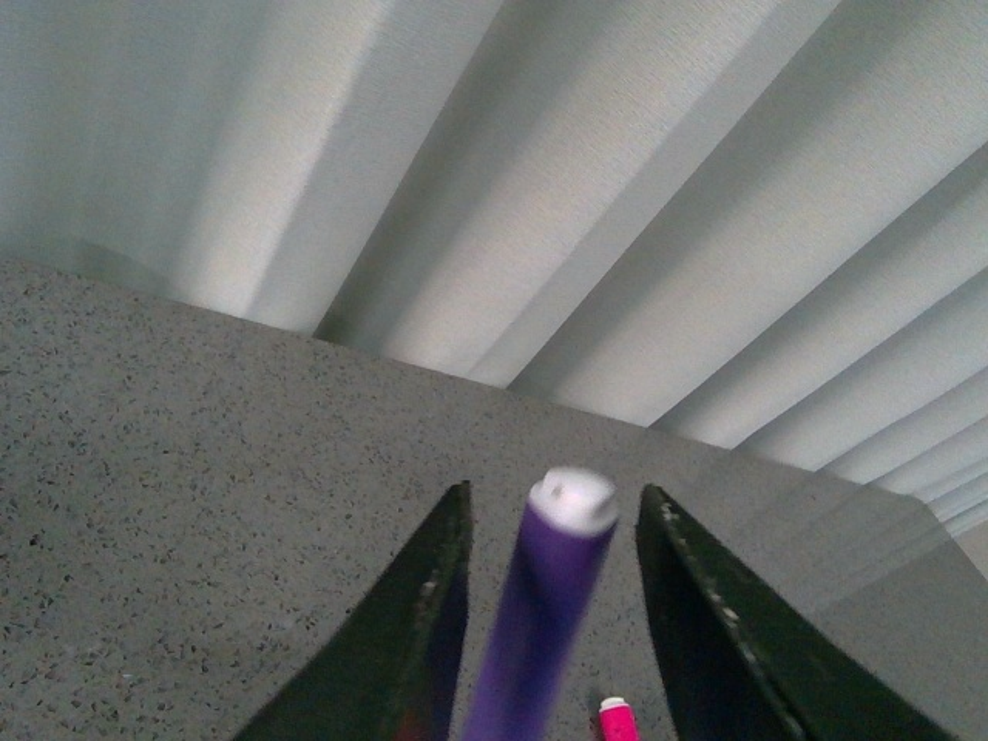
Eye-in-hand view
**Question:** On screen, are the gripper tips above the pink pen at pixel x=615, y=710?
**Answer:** Yes.

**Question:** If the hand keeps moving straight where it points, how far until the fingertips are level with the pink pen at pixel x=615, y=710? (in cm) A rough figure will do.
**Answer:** 10

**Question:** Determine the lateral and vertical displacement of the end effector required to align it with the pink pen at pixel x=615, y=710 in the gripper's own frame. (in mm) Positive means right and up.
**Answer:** [+51, -220]

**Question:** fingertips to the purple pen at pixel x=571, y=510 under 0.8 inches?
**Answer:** Yes.

